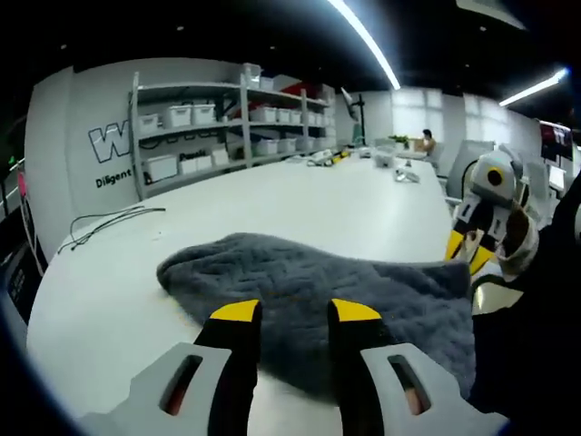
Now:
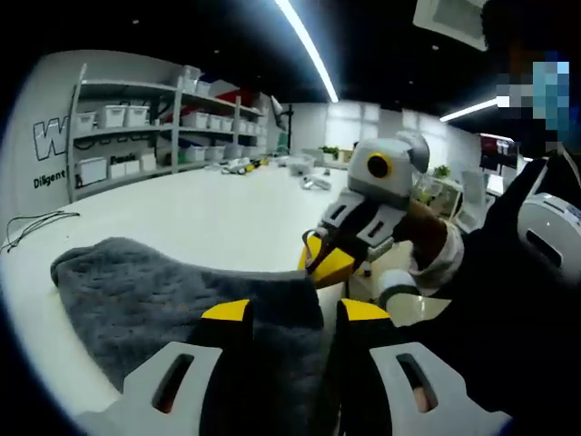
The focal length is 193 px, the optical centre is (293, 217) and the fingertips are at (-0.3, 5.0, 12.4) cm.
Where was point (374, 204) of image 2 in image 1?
[490, 205]
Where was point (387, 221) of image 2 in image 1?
[501, 219]
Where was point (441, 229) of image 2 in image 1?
[525, 222]
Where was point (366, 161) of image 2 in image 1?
[486, 173]
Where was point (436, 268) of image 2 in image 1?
[518, 255]
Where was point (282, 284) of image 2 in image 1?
[452, 269]
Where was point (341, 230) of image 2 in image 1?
[470, 225]
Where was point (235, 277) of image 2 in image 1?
[403, 266]
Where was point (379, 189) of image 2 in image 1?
[495, 194]
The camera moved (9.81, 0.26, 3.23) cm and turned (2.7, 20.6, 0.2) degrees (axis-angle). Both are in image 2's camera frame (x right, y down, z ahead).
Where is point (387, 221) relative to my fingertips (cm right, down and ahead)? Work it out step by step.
Same point in image 1: (501, 219)
Lens distortion: too large to triangulate
Depth ≈ 17.3 cm
Right of the camera ≈ 9.1 cm
Down from the camera ≈ 0.4 cm
Offset = (right, down, depth) − fingertips = (9.1, 0.4, 17.3) − (-0.3, 5.0, 12.4) = (9.4, -4.6, 4.9) cm
Between the fingers? no
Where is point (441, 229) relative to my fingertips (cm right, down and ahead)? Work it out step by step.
Same point in image 1: (525, 222)
Lens distortion: too large to triangulate
Depth ≈ 22.7 cm
Right of the camera ≈ 22.2 cm
Down from the camera ≈ 1.8 cm
Offset = (right, down, depth) − fingertips = (22.2, 1.8, 22.7) − (-0.3, 5.0, 12.4) = (22.5, -3.2, 10.3) cm
Between the fingers? no
